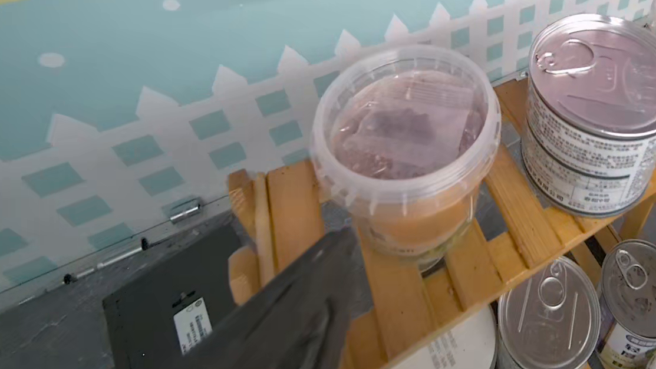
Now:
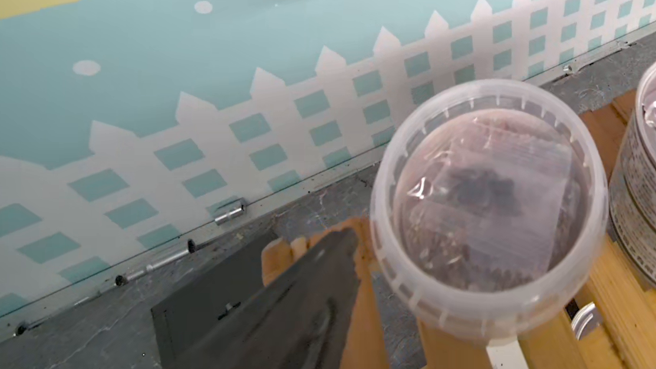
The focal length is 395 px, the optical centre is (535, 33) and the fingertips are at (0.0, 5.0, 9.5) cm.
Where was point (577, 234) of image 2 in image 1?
[475, 140]
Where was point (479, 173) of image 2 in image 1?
[400, 112]
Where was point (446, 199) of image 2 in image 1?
[373, 132]
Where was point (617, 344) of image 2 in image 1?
[517, 243]
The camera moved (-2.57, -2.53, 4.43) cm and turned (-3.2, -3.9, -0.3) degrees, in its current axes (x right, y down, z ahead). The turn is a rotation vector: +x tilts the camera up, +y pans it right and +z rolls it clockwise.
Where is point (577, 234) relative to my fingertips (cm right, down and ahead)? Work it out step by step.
Same point in image 1: (475, 140)
Lens distortion: small
With the camera's turn undone = (475, 140) rotated by (3.2, 3.9, 0.3) degrees = (502, 116)
Disparity in y = 116 - 234 = -118 px
Pixels from centre = 116 - 33 = 83 px
Depth = (focal length × move down - pixels from centre × move ahead) / disparity = (395 × (-2.53) - 83 × 4.43) / (-118) = (-999.35 - 367.69) / (-118) = -1367.04 / (-118) = 11.6 cm
Right of the camera ≈ 1.2 cm
Down from the camera ≈ 5.6 cm
Offset = (right, down, depth) - fingertips = (1.2, 5.6, 11.6) - (0.0, 5.0, 9.5) = (1.2, 0.6, 2.1) cm
Is that point where the fingertips would close? no
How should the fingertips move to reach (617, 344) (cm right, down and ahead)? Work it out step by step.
Same point in image 1: (517, 243)
Lens distortion: small
With the camera's turn undone = (517, 243) rotated by (3.2, 3.9, 0.3) degrees = (543, 215)
Disparity in y = 215 - 344 = -129 px
Pixels from centre = 215 - 33 = 182 px
Depth = (focal length × move down - pixels from centre × move ahead) / disparity = (395 × (-2.53) - 182 × 4.43) / (-129) = (-999.35 - 806.26) / (-129) = -1805.61 / (-129) = 14.0 cm
Right of the camera ≈ 2.9 cm
Down from the camera ≈ 10.4 cm
Offset = (right, down, depth) - fingertips = (2.9, 10.4, 14.0) - (0.0, 5.0, 9.5) = (2.9, 5.4, 4.5) cm
Is that point where the fingertips would close? no
